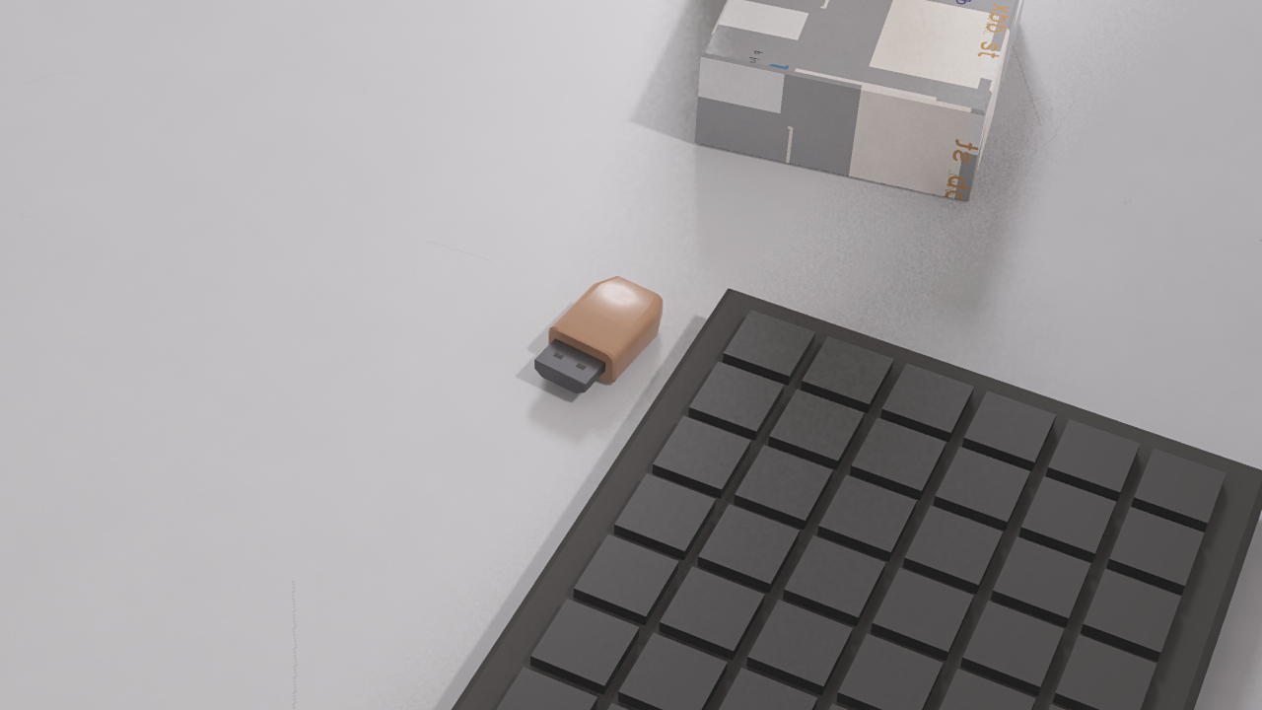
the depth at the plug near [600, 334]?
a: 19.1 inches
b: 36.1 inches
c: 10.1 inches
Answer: a
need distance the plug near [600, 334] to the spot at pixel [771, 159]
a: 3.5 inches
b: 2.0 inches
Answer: a
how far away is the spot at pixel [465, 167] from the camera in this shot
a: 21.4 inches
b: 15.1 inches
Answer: a
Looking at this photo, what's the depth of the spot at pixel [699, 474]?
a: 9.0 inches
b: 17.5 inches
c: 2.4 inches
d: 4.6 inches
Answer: b
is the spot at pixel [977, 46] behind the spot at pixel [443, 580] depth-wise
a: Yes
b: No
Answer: a
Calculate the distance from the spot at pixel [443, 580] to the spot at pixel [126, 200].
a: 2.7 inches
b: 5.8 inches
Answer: b
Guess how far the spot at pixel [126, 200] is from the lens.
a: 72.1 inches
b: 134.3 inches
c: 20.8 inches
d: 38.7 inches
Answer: c
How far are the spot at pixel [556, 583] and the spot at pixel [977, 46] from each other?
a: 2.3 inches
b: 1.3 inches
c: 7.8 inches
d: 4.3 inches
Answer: c
